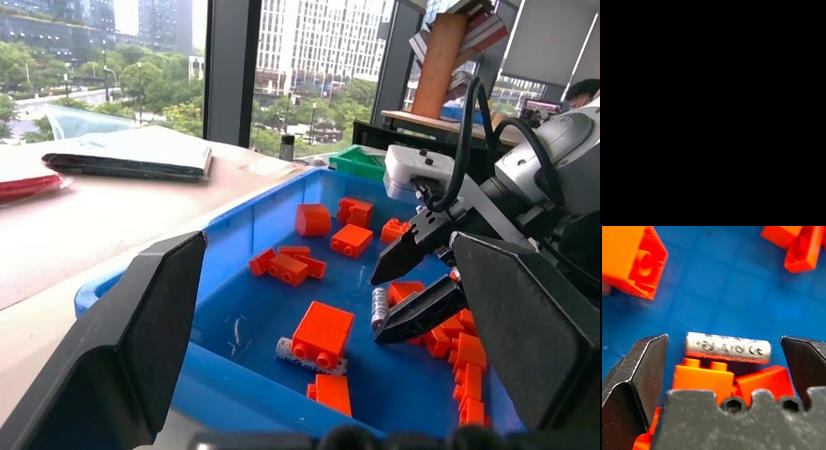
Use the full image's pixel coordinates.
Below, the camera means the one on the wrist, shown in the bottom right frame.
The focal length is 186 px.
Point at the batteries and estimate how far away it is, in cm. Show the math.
Position in the image: (728, 348)
Edge pixels: (685, 344), (771, 352)
Apparent size = √((771 - 685)² + (352 - 344)²) = 86 px
True size ≈ 4.9 cm
Distance from the camera = focal length × true size / apparent size = 186 × 4.9 / 86 = 10.6 cm
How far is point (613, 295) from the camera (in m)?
0.11
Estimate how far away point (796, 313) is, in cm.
12.4
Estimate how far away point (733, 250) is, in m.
0.12
